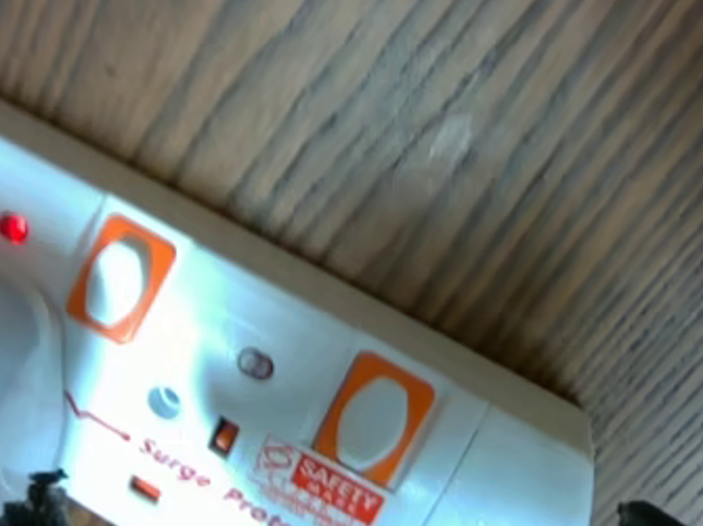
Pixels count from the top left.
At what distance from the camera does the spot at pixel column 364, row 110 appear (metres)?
Around 0.129 metres.
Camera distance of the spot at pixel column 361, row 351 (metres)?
That's 0.120 metres.
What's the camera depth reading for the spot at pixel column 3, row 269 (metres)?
It's 0.120 metres away.
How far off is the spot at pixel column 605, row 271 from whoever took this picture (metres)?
0.125 metres from the camera.
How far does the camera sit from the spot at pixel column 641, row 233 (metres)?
Roughly 0.122 metres.
